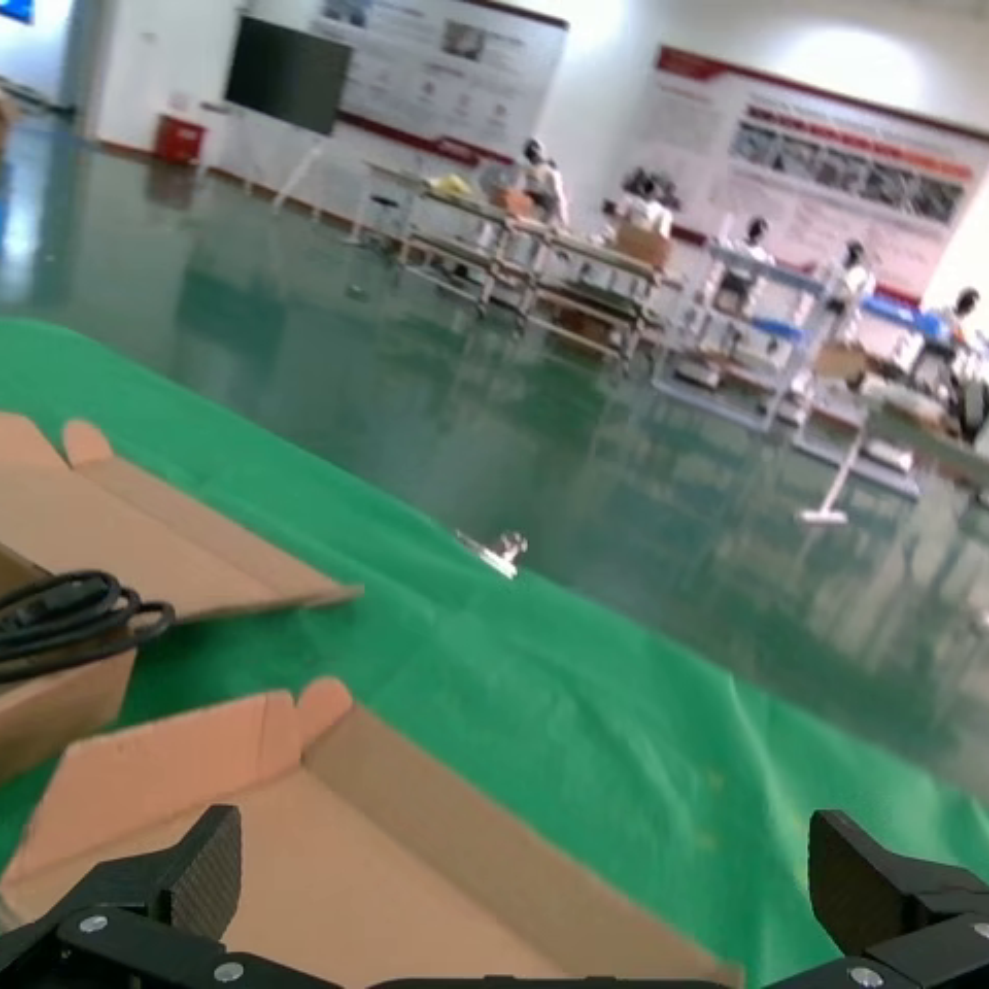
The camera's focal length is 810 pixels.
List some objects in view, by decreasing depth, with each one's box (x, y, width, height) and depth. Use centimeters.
1. red box: [155, 115, 51, 52]; 650.5 cm
2. black flat screen: [225, 16, 127, 120]; 617.2 cm
3. wall poster board: [311, 0, 258, 165]; 572.4 cm
4. white humanoid robot: [521, 138, 48, 91]; 514.8 cm
5. white humanoid robot: [608, 171, 66, 72]; 490.4 cm
6. white humanoid robot: [692, 216, 83, 130]; 482.4 cm
7. white humanoid robot: [814, 241, 64, 103]; 403.5 cm
8. silver metal clip: [455, 532, 72, 47]; 75.2 cm

